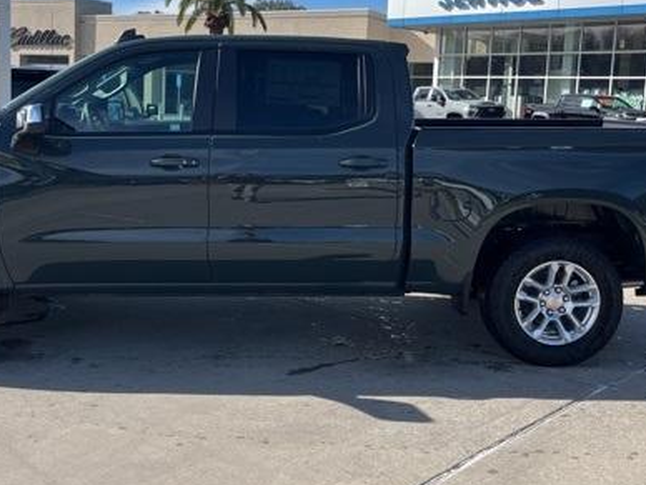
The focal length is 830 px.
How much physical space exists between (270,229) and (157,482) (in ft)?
5.78

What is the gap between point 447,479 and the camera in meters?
3.78

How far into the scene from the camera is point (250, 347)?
557cm

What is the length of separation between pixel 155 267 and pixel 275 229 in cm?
75

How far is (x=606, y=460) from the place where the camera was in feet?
13.3

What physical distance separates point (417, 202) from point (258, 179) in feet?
3.14

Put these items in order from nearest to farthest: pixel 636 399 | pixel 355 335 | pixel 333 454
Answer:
pixel 333 454, pixel 636 399, pixel 355 335

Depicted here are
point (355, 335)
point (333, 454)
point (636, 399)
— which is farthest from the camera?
point (355, 335)

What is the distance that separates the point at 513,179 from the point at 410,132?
67cm

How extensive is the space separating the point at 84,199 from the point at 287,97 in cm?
136

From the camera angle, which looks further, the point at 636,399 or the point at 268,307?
the point at 268,307

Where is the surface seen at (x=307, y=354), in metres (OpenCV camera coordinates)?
(-0.11, 0.72, 5.46)

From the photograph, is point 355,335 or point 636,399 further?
point 355,335

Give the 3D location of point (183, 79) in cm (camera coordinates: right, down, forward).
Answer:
(-84, -99, 496)

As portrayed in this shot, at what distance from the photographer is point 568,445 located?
4.20 m

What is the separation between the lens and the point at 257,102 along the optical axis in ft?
16.4

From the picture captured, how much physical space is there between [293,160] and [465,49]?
31.7m

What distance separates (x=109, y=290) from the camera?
197 inches

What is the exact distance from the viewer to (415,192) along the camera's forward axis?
5004 millimetres

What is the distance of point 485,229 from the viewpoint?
201 inches

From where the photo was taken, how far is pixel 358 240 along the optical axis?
503 centimetres

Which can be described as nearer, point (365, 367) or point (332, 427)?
point (332, 427)

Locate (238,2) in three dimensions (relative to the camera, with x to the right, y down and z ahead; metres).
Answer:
(-4.25, -12.13, 41.25)
